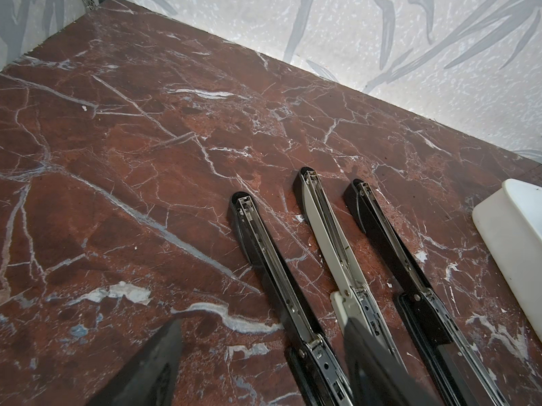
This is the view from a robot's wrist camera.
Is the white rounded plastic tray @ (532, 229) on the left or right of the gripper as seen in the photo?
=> Right
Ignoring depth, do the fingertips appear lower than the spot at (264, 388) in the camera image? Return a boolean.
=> False
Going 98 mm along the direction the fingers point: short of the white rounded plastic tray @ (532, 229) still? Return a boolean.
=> True
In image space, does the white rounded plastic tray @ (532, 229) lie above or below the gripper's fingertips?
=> Above
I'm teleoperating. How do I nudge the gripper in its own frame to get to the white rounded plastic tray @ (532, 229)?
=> Right 349 mm, down 72 mm, forward 180 mm
